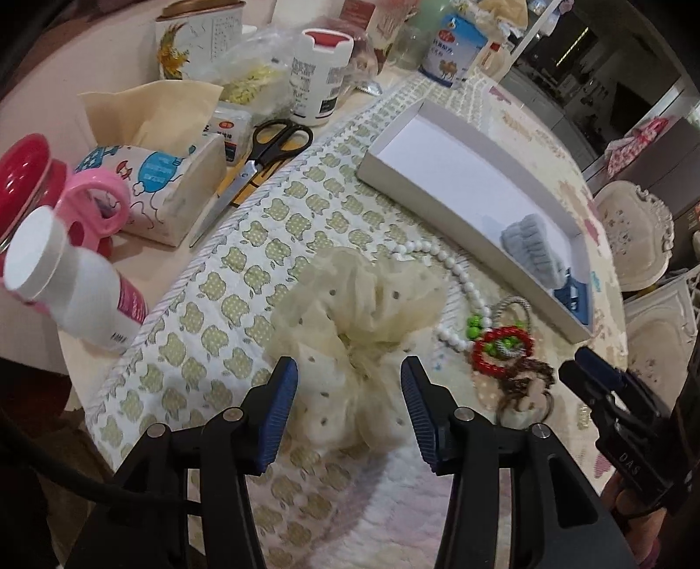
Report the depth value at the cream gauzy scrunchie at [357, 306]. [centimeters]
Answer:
It's about 15.2 cm away.
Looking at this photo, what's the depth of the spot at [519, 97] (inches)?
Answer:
About 80.5 in from the camera.
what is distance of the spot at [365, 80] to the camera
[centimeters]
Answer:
It's about 29.7 cm away.
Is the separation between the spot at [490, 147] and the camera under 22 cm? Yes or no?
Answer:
No
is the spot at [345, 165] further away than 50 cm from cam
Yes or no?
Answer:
No
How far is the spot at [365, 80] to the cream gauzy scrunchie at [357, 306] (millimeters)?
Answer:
About 347 mm, straight-line.
